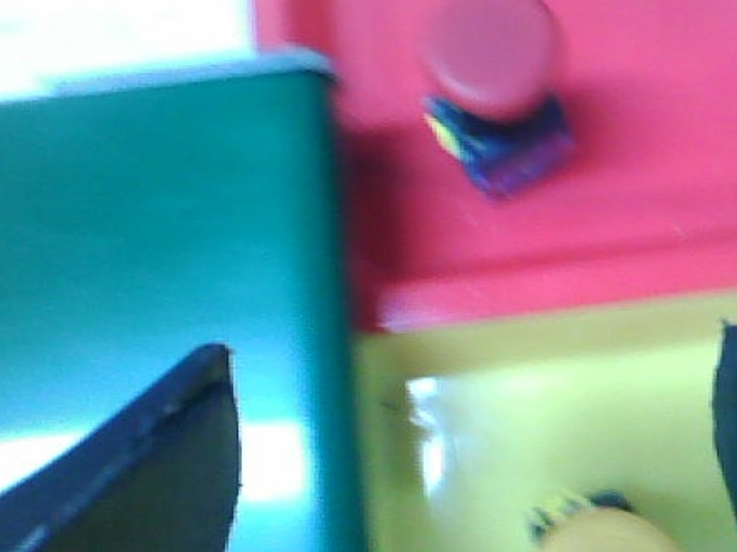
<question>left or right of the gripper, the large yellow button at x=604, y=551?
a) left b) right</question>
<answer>b</answer>
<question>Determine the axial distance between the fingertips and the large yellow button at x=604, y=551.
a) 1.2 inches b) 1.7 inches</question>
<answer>b</answer>
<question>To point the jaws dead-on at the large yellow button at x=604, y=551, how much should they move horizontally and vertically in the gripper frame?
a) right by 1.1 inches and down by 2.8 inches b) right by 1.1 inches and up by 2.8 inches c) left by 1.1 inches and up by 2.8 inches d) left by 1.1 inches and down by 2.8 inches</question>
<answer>a</answer>
